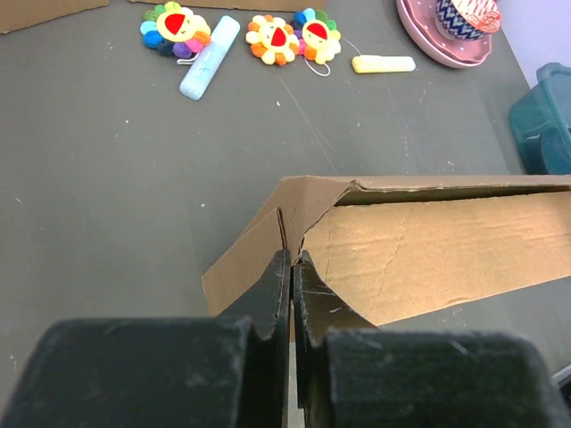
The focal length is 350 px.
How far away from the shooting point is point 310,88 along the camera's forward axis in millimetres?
439

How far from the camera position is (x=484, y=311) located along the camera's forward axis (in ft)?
1.454

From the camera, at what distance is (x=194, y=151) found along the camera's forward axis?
347mm

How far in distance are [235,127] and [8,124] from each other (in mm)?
197

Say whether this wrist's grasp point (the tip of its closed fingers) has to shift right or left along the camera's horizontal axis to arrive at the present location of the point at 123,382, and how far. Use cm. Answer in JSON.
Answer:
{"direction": "left", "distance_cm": 1.6}

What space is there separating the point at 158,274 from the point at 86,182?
0.100 metres

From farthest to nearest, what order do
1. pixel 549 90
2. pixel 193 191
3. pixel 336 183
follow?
pixel 549 90 > pixel 193 191 > pixel 336 183

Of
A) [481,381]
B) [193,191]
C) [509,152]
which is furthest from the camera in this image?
[509,152]

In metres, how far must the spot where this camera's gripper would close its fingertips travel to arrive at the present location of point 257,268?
0.026

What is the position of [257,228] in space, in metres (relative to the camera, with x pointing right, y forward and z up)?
(-0.016, 0.170, -0.007)

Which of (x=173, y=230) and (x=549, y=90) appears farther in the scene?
(x=549, y=90)

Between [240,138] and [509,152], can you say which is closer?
[240,138]

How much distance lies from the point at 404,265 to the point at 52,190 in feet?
0.914

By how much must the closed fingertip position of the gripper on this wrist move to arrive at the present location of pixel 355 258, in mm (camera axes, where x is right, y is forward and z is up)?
(30, 16, -1)

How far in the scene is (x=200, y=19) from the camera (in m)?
0.379

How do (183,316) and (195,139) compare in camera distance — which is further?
(195,139)

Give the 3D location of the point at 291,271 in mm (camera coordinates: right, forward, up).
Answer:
(0, 121, -20)

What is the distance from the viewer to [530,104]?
1.909ft

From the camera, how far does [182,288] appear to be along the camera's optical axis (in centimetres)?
30.1

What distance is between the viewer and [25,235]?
0.265 meters

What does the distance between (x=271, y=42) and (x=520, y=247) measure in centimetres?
34.3

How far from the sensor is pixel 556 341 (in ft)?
1.585

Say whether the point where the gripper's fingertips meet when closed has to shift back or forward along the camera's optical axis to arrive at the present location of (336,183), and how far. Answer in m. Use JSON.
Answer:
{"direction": "back", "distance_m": 0.019}

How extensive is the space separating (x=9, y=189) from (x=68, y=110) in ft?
0.281

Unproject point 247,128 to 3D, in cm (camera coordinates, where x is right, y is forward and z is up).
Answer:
(-4.7, 38.1, 9.4)

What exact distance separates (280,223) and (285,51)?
13.32 inches

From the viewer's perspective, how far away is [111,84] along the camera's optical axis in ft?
1.090
